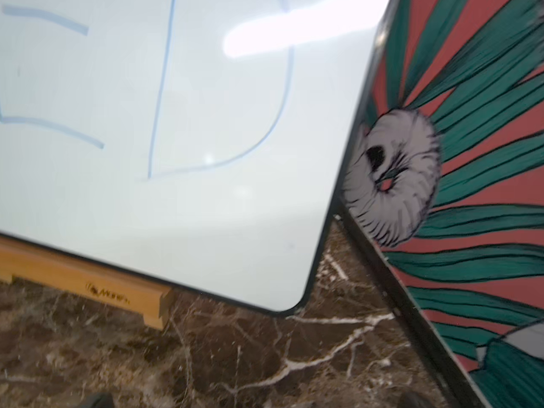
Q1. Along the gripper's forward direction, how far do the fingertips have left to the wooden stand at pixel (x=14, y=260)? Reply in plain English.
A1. Looking down the gripper's axis, the fingertips are behind the wooden stand at pixel (x=14, y=260) by 0.145 meters.

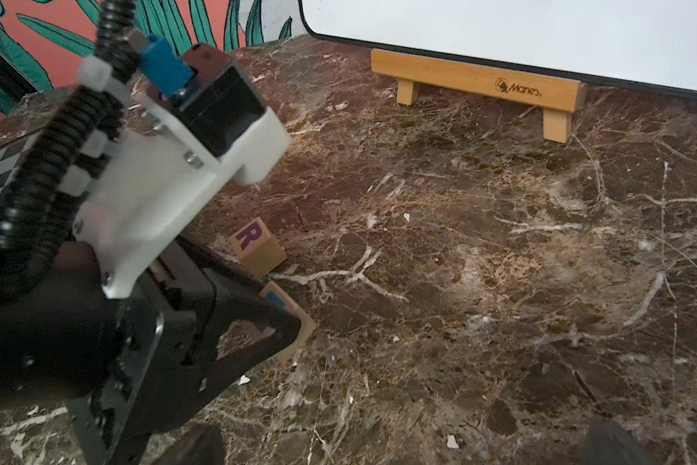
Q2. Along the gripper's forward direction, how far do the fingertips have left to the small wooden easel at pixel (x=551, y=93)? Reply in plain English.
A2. Looking down the gripper's axis, the fingertips are behind the small wooden easel at pixel (x=551, y=93) by 0.237 meters.

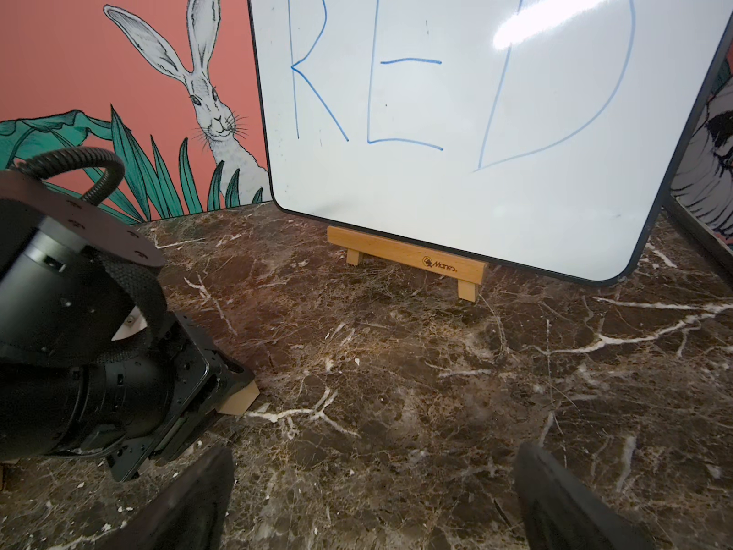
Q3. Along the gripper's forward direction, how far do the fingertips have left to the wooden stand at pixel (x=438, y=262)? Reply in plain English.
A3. Looking down the gripper's axis, the fingertips are behind the wooden stand at pixel (x=438, y=262) by 0.231 meters.

